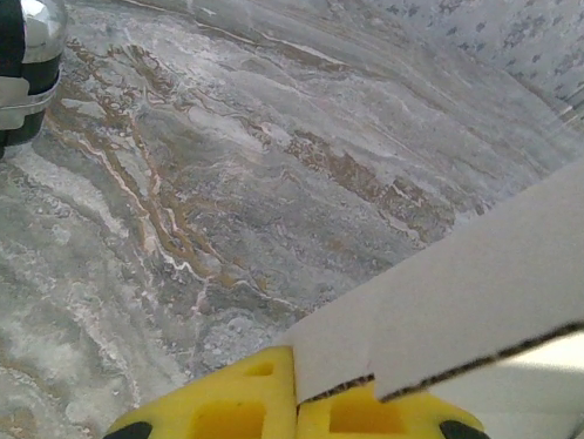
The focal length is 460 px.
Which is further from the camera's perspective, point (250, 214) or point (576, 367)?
point (250, 214)

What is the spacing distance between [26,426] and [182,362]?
0.152 ft

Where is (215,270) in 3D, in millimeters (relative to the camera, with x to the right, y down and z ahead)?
(-29, 19, 175)

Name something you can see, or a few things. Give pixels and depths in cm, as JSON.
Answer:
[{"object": "paper box", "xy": [515, 272], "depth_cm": 4.8}]

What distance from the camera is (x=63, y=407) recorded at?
0.416 ft

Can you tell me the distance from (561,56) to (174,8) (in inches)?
20.84

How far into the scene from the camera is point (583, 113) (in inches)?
25.64

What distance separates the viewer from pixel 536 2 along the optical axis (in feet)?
1.606

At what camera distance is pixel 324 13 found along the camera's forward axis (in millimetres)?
338

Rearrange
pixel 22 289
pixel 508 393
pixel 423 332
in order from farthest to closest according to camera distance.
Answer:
pixel 508 393
pixel 22 289
pixel 423 332

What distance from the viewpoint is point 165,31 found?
23.0 centimetres

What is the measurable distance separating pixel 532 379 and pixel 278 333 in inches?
3.58

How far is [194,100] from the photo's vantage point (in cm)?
21.6

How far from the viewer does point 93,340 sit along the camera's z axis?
14.0 centimetres

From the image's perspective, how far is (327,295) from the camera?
20.0 cm

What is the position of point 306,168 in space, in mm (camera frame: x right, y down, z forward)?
(7, -26, 235)

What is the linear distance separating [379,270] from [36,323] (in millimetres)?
149

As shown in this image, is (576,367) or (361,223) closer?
(576,367)
